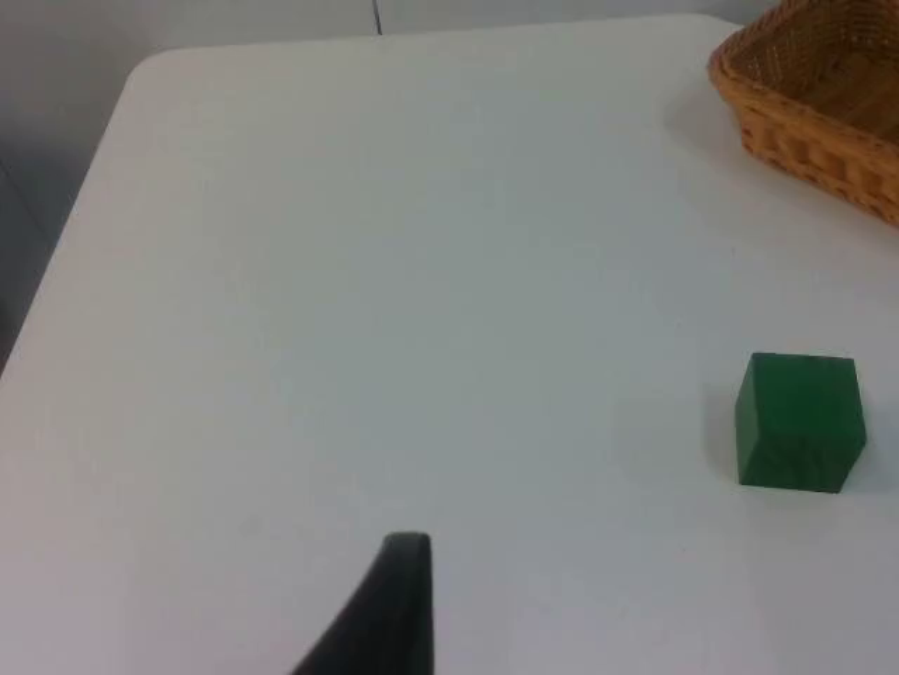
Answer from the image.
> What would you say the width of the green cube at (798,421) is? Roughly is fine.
Around 64 millimetres.
